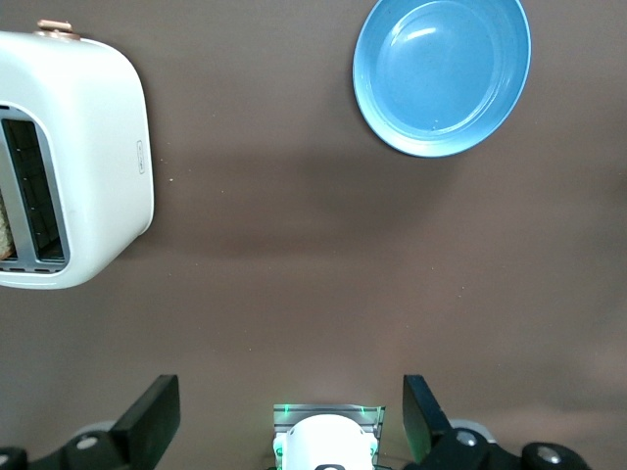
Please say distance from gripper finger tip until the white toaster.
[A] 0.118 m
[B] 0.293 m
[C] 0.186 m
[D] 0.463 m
B
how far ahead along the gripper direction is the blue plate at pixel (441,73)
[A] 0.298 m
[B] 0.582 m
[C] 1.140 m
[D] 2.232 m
A
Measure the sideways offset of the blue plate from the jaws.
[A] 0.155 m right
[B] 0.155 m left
A
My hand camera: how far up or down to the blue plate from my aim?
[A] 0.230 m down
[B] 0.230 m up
B
